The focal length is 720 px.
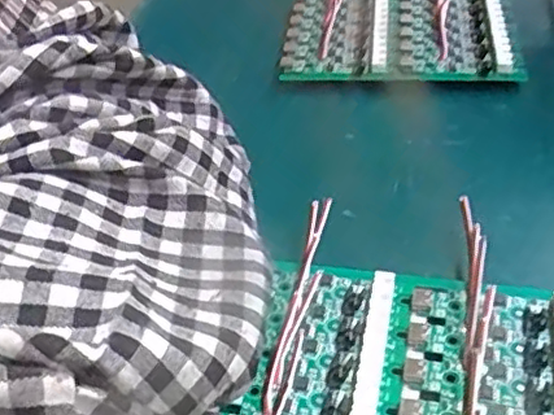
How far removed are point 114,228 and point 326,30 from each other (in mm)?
234

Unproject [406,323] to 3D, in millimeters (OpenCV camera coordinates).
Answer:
(46, 41, 256)

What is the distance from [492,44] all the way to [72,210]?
0.254 m

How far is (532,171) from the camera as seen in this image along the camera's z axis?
33.8 cm

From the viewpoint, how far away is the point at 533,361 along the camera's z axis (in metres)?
0.237

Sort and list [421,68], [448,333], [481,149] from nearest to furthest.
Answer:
[448,333] → [481,149] → [421,68]

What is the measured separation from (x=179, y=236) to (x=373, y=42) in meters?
0.215

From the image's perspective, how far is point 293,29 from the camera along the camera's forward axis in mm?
417

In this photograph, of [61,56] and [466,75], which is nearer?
[61,56]

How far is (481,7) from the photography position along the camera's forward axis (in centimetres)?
41.0

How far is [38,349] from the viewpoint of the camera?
15.2cm

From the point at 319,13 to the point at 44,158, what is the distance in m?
0.250

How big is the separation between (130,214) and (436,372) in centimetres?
11.4

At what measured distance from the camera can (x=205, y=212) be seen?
8.87 inches

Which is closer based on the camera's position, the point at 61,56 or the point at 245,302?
the point at 245,302

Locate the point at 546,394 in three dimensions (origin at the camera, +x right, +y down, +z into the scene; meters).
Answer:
(0.085, 0.059, 0.226)

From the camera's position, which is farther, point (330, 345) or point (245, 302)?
point (330, 345)

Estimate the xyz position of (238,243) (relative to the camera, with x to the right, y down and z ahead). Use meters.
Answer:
(-0.012, 0.011, 0.223)

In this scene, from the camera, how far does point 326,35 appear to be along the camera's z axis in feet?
1.330

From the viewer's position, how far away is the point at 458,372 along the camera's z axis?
9.43 inches

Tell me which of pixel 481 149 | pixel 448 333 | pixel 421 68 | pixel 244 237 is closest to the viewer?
pixel 244 237

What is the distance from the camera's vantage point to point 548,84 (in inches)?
14.43

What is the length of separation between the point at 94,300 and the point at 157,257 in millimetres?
40
